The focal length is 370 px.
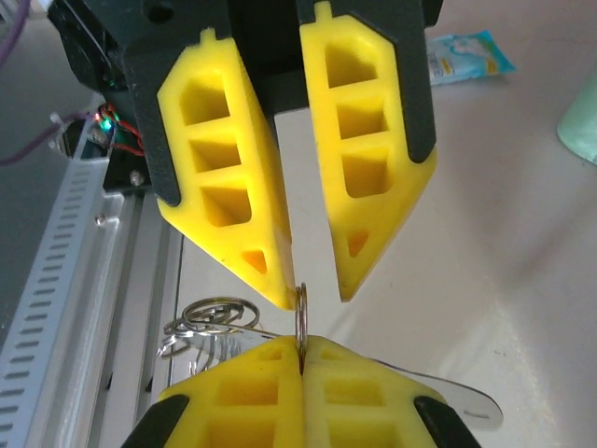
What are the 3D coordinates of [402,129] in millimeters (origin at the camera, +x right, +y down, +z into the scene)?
(23, -21, 80)

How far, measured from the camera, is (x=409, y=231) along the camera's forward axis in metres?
0.307

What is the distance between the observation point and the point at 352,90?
8.0cm

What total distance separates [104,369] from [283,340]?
23.3 cm

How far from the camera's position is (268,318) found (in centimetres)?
27.3

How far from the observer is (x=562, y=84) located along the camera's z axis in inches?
15.76

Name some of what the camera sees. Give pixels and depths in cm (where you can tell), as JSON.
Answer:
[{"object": "keyring", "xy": [301, 313]}, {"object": "flat silvery blade", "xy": [453, 392], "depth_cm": 23.5}]

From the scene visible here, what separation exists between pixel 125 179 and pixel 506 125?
0.384 m

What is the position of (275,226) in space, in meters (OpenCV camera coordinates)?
(-0.005, 0.001, 0.087)

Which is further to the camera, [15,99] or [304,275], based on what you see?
[15,99]

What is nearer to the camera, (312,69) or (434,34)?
(312,69)

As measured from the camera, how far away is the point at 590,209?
30.6 centimetres

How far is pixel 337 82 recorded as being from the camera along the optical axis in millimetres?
87

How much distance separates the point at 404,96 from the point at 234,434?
2.90 inches

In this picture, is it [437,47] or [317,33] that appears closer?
[317,33]

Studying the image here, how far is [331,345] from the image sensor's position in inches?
3.32

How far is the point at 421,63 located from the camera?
0.079 meters

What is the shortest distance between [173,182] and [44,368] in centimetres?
26.3
